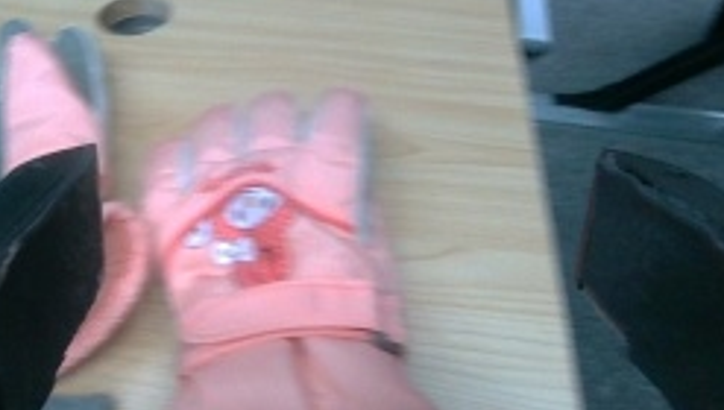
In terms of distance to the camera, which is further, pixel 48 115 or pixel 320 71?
pixel 320 71

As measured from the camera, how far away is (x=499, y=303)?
0.285m

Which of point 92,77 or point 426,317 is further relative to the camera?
point 92,77

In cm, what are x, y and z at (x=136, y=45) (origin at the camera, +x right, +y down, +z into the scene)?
(-14.2, -10.0, 38.1)

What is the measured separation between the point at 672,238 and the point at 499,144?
27.0cm

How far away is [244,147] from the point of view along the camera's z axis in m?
0.270

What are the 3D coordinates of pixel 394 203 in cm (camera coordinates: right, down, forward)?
(1.5, -0.1, 31.5)

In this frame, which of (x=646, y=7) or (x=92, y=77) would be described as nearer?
(x=92, y=77)

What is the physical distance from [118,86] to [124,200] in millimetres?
90

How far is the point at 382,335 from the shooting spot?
0.682 feet

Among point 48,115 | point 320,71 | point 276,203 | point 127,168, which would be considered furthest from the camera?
point 320,71

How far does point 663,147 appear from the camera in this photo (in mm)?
1254

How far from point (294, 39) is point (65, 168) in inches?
13.02

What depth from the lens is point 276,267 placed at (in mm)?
228

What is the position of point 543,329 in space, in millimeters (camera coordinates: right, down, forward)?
(73, 51, 279)

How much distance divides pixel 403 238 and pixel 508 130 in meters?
0.098

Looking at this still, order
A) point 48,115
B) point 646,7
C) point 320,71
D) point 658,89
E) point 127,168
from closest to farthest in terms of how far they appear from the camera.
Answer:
1. point 48,115
2. point 127,168
3. point 320,71
4. point 658,89
5. point 646,7

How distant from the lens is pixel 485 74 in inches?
15.22

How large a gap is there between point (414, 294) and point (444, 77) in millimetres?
153

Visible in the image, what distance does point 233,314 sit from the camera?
210 millimetres

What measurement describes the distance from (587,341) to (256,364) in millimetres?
887

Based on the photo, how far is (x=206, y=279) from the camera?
23.6cm

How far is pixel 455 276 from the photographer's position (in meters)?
0.291
